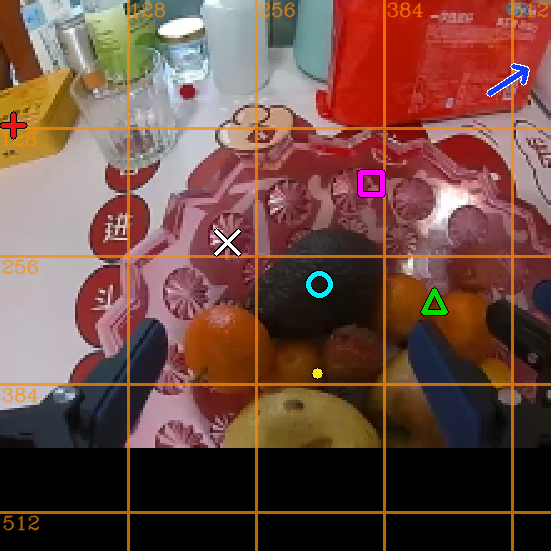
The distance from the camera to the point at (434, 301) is 8.4 in.
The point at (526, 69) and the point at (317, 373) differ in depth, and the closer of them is the point at (317, 373).
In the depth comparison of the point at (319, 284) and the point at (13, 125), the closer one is the point at (319, 284).
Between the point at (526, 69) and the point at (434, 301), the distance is 11.7 in.
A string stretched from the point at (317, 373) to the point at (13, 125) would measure 14.3 in.
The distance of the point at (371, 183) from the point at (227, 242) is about 4.0 in.
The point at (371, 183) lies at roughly 8.8 in from the camera.
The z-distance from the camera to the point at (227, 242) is 8.0 in.
